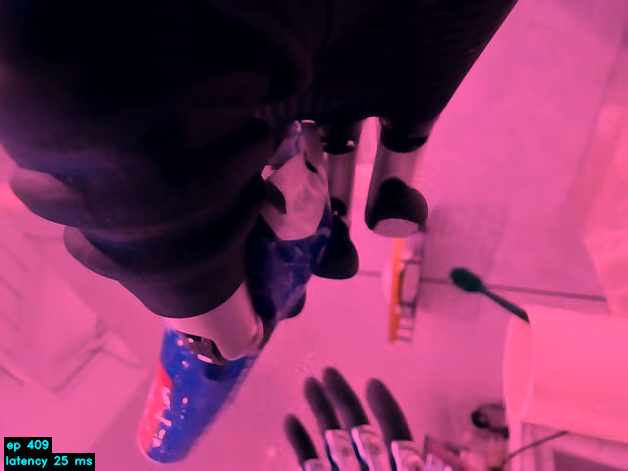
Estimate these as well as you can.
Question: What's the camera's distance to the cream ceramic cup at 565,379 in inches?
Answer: 7.7

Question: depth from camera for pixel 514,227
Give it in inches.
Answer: 21.8

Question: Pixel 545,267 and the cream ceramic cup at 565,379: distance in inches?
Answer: 19.1

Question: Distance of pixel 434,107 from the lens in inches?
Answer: 3.7

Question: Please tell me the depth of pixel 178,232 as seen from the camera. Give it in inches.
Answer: 2.4

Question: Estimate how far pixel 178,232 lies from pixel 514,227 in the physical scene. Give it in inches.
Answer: 25.3

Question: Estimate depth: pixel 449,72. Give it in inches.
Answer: 3.1

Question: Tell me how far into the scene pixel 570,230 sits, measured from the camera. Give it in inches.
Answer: 20.3

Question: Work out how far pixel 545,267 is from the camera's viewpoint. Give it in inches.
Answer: 22.7

